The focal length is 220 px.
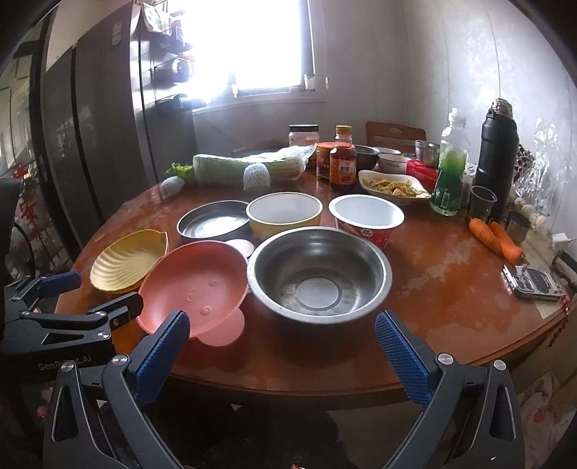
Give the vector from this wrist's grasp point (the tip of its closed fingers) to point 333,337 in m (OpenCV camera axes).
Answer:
(0.045, 0.051, 0.069)

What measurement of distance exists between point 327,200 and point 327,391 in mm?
372

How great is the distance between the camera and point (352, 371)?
0.546 feet

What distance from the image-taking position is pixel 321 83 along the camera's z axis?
45.64 inches

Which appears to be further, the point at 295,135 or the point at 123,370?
the point at 295,135

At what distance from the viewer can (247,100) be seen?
1240 millimetres

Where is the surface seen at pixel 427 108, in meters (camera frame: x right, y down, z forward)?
(0.879, -0.851, 0.964)

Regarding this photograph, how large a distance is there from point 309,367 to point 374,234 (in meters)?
0.18

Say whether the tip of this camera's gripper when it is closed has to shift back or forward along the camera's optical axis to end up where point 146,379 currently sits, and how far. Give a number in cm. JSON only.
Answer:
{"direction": "back", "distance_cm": 7.0}

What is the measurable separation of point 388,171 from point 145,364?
66.1cm

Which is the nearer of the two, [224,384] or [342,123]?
[224,384]

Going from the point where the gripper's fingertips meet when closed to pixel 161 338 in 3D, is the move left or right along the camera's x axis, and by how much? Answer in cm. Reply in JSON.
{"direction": "left", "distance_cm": 5.5}

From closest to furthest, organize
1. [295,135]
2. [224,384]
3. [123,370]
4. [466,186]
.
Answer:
[123,370], [224,384], [466,186], [295,135]

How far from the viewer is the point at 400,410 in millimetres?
593

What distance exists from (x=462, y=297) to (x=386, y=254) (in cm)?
12.9

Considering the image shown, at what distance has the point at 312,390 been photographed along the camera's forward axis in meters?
0.15

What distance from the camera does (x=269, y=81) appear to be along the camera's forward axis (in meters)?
1.25

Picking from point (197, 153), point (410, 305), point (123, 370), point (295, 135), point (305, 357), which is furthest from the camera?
point (197, 153)

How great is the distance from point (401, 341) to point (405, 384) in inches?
0.78

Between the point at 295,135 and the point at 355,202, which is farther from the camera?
the point at 295,135

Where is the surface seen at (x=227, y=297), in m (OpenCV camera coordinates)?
(-0.065, 0.056, 0.239)

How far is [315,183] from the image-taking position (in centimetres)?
54.6

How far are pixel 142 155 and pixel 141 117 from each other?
0.20 m

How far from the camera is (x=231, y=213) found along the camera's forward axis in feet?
1.36

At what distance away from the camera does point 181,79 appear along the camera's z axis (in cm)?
94.7

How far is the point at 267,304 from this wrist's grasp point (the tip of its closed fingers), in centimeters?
5.7

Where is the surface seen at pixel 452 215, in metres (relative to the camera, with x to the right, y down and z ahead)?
(0.364, -0.068, 0.382)
